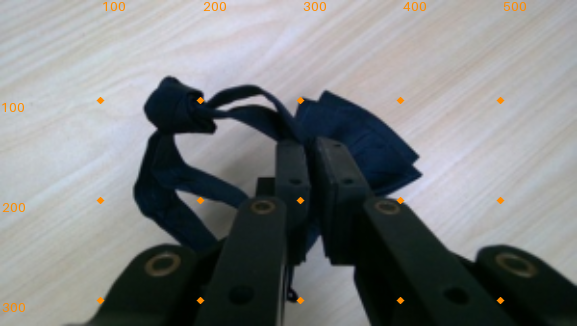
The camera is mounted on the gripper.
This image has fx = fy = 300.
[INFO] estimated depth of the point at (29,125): 6.2 inches.
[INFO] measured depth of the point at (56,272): 5.9 inches.
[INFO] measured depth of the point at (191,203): 6.4 inches.
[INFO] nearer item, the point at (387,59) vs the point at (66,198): The point at (66,198).
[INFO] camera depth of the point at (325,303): 6.4 inches.
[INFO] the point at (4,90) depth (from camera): 6.3 inches.
